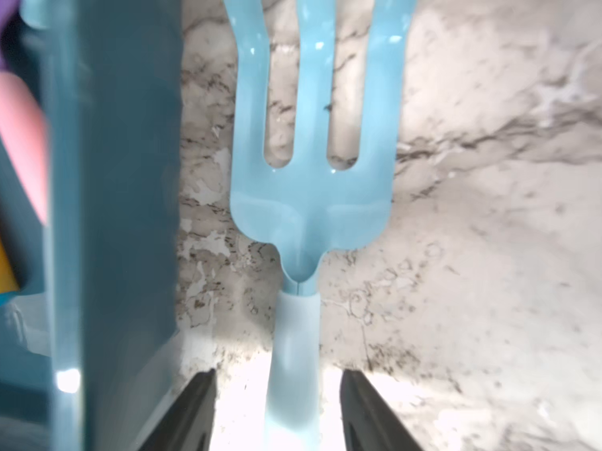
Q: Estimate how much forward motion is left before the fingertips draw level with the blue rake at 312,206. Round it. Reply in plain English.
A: For the fingertips to be even with the blue rake at 312,206, the arm must advance 0.04 m.
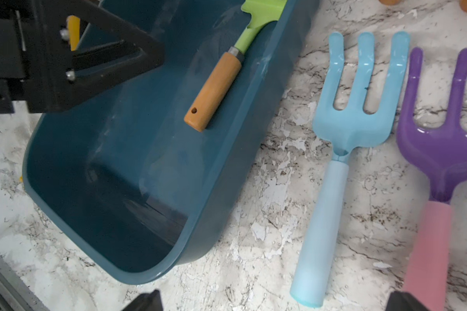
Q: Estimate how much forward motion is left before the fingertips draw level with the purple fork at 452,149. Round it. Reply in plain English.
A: For the fingertips to be even with the purple fork at 452,149, the arm must advance 0.11 m.
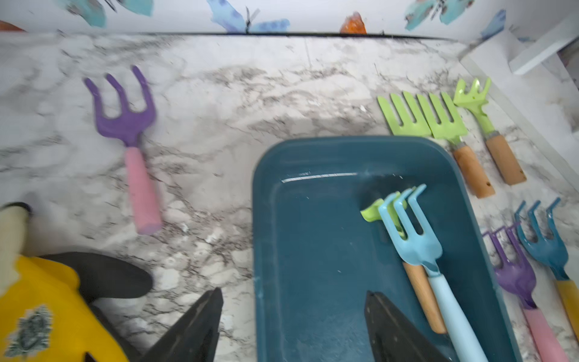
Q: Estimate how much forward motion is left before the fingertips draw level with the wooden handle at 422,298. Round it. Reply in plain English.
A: For the fingertips to be even with the wooden handle at 422,298, the arm must advance 0.10 m.
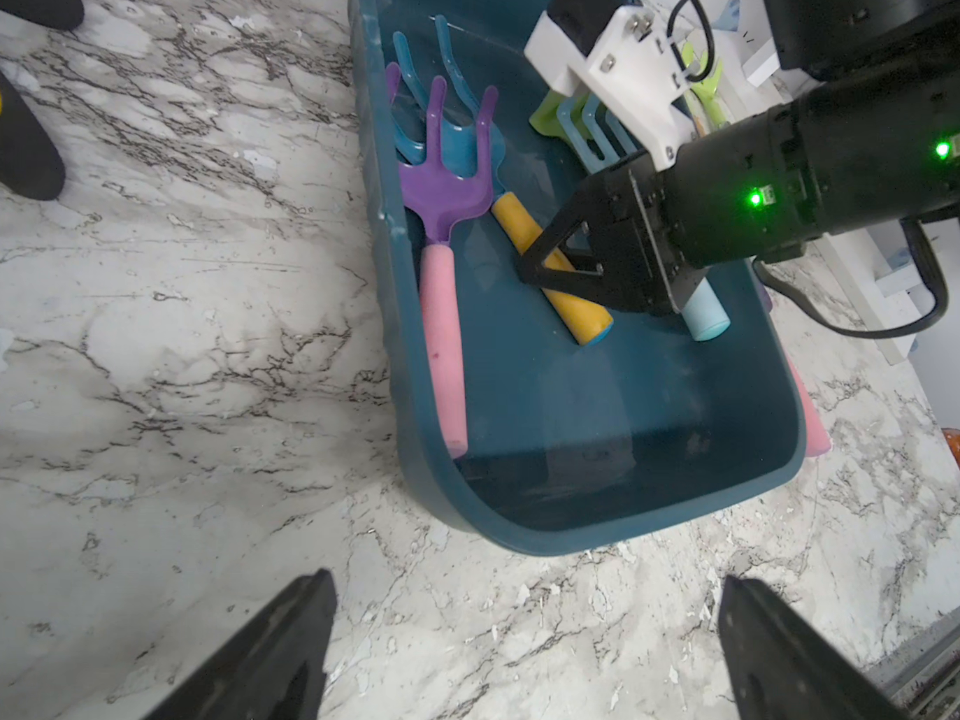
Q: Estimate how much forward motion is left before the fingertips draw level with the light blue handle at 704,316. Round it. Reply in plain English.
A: For the fingertips to be even with the light blue handle at 704,316, the arm must advance 0.22 m.
